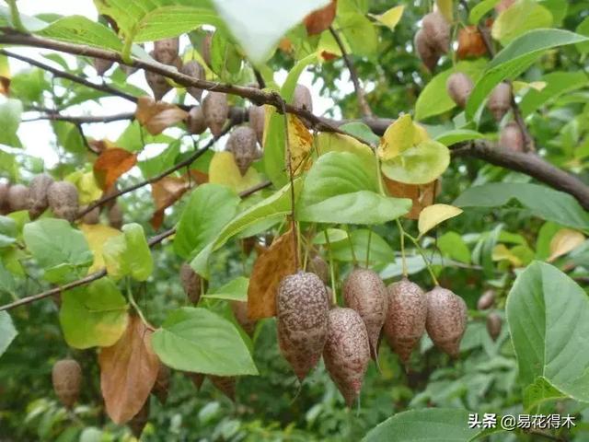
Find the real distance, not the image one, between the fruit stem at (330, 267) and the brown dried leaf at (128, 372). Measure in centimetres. 6.6
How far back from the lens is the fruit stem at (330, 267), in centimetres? 27.1
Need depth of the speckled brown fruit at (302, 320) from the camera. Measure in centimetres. 23.5
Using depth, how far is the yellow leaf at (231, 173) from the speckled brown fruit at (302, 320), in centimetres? 10.7
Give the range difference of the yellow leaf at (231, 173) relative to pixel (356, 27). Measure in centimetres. -6.4
